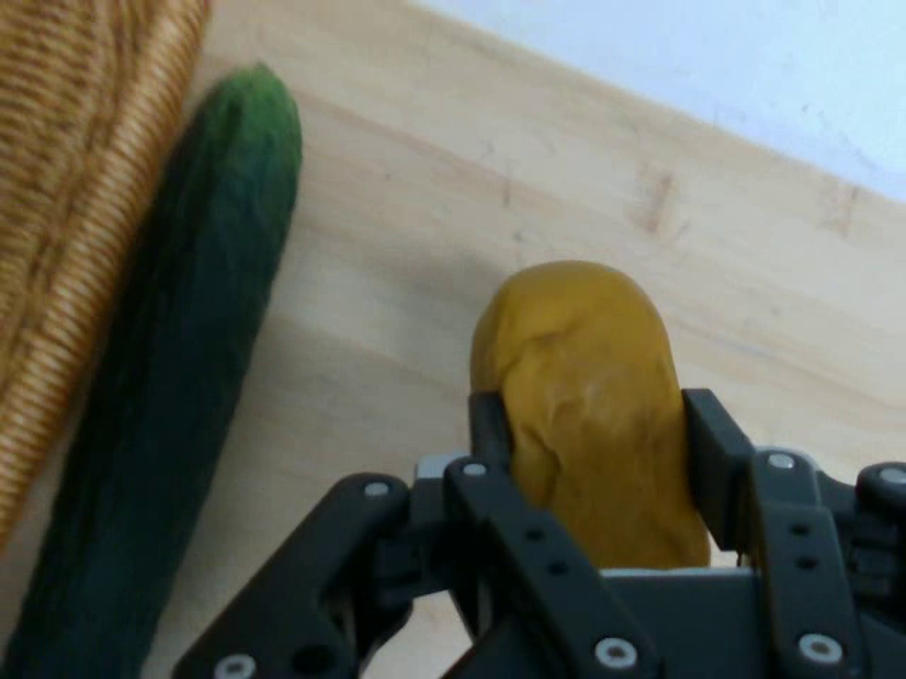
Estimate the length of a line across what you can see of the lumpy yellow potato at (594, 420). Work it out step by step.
Actual size ≈ 3.8 cm
Opposite edges: (513, 435), (683, 404)
Apparent size = √((683 - 513)² + (435 - 404)²) = 173 px
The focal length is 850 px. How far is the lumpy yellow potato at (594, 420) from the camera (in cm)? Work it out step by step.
Depth = focal length × actual size / apparent size = 850 × 3.8 / 173 = 18.7 cm
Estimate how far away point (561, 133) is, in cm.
29.2
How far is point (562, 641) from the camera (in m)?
0.094
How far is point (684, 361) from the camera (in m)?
0.284
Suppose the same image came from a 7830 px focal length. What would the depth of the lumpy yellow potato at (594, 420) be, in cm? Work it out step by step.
Depth = focal length × actual size / apparent size = 7830 × 3.8 / 173 = 172.0 cm
